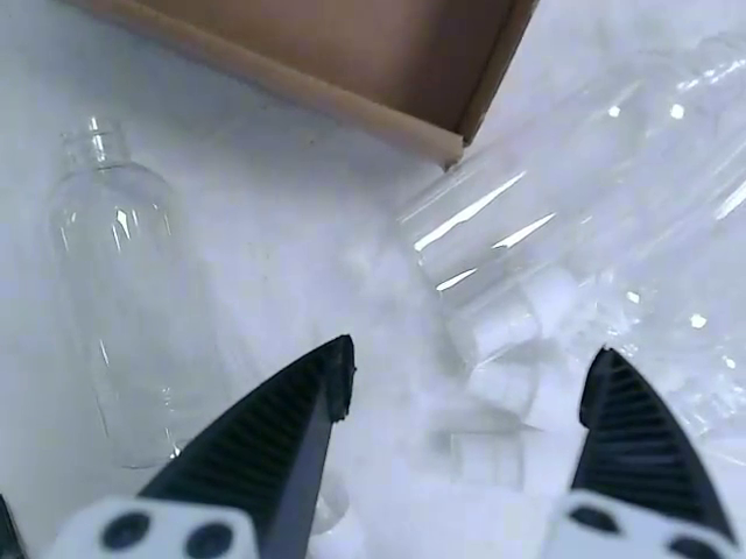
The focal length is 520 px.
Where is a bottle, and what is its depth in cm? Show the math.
Position in the image: (141, 308)
Endpoints: (69, 307), (200, 270)
Size in pixels = √((200 - 69)² + (307 - 270)²) = 136 px
Actual size ≈ 5.3 cm
Distance from the camera = focal length · actual size / size in pixels = 520 · 5.3 / 136 = 20.3 cm
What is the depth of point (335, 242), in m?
0.190
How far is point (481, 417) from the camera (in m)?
0.197
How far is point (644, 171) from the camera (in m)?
0.180
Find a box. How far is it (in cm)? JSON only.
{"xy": [410, 70], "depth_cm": 17.7}
